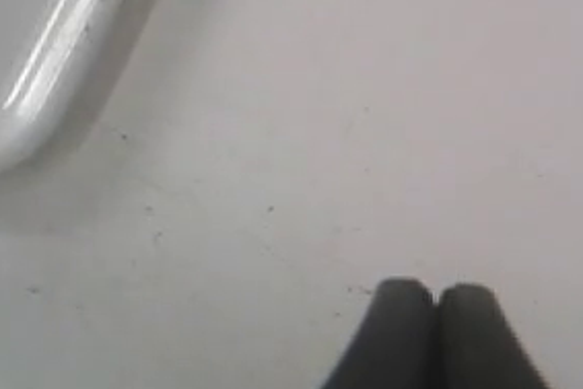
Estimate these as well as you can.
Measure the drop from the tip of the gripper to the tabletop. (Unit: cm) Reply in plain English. The drop is 17.5 centimeters.
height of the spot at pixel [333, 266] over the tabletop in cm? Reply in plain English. It's 0.0 centimeters up.
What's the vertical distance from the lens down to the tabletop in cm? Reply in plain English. It's 29.7 centimeters up.
